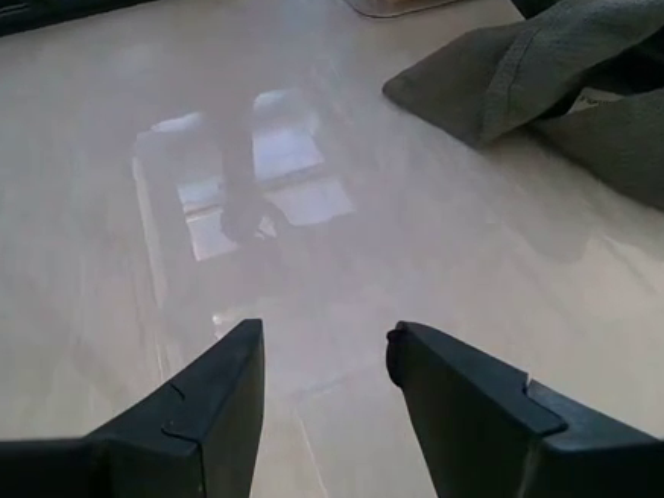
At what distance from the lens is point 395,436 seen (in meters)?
0.209

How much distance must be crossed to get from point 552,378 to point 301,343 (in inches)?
4.45

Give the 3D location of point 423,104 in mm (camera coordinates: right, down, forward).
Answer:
(61, -99, 343)

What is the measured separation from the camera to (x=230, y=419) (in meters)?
0.069

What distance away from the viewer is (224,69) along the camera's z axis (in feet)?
1.316

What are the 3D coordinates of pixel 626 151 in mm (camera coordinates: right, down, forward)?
(160, -53, 282)

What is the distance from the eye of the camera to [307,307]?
250 millimetres

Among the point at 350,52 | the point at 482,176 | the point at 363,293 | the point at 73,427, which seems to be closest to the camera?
the point at 73,427

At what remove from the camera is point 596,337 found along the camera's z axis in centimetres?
23.7

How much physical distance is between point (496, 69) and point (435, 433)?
10.85 inches

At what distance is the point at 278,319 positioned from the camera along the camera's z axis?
0.246 metres

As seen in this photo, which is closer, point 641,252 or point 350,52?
point 641,252

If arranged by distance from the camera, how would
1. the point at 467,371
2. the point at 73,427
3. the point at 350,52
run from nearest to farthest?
the point at 467,371
the point at 73,427
the point at 350,52

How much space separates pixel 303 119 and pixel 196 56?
0.136 m

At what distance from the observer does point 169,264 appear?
0.889ft

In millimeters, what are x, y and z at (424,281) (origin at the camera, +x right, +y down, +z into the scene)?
(47, 17, 259)

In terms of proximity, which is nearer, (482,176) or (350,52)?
(482,176)

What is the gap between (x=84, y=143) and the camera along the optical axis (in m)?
0.345

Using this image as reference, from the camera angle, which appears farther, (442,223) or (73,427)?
(442,223)

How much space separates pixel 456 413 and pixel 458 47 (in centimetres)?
30.6

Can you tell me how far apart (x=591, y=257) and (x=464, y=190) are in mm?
76

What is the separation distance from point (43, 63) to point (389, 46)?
0.309 meters

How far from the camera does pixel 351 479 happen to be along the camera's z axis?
0.198m
